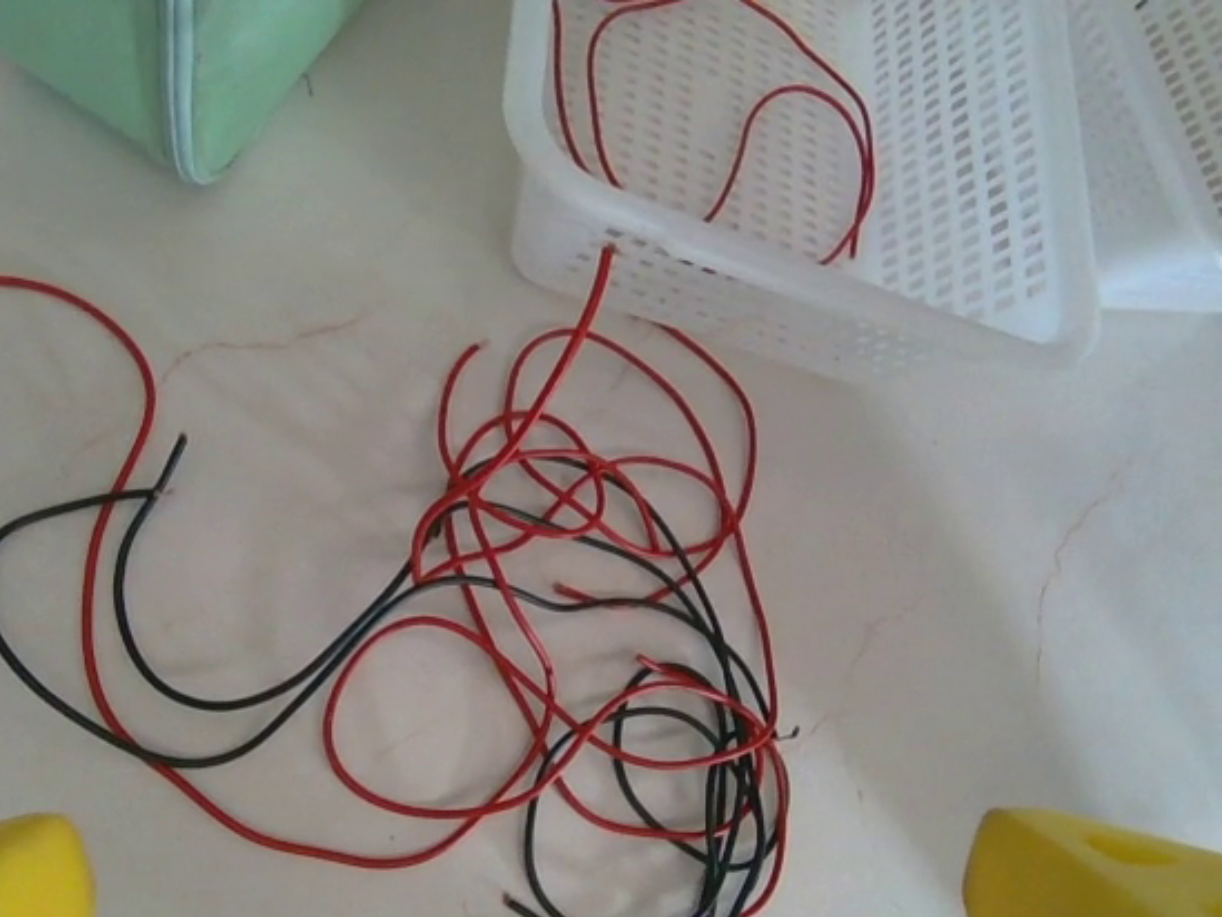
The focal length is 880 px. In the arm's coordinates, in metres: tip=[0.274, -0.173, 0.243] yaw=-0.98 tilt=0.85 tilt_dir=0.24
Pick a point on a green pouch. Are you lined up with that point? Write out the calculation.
Green pouch: at (190, 76)
Spot straight below the gripper: (276, 846)
Offset right in the image: about -0.056 m
Offset up in the image: about 0.228 m
Image right, in the arm's axes = (cos(yaw), sin(yaw)) = (cos(-0.98), sin(-0.98)) = (0.557, -0.830)
Image up, in the arm's axes = (-sin(yaw), cos(yaw)) = (0.830, 0.557)
Move = offset right * image right + offset up * image up = -0.056 * (0.557, -0.830) + 0.228 * (0.830, 0.557) = (0.158, 0.173) m
New position = tip + move = (0.274, -0.173) + (0.158, 0.173) = (0.432, 0.000) m
Length of the move = sqrt(0.158^2 + 0.173^2) = 0.234 m
Lined up (within 0.02 m)? 0.234 >= 0.02, so no
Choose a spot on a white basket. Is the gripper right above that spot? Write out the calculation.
White basket: at (978, 250)
Spot straight below the gripper: (276, 846)
Offset right in the image: about 0.290 m
Offset up in the image: about 0.260 m
Image right, in the arm's axes = (cos(yaw), sin(yaw)) = (cos(-0.98), sin(-0.98)) = (0.557, -0.830)
Image up, in the arm's axes = (-sin(yaw), cos(yaw)) = (0.830, 0.557)
Move = offset right * image right + offset up * image up = 0.290 * (0.557, -0.830) + 0.260 * (0.830, 0.557) = (0.377, -0.096) m
New position = tip + move = (0.274, -0.173) + (0.377, -0.096) = (0.651, -0.269) m
Length of the move = sqrt(0.377^2 + (-0.096)^2) = 0.389 m
Lined up (within 0.02 m)? 0.389 >= 0.02, so no
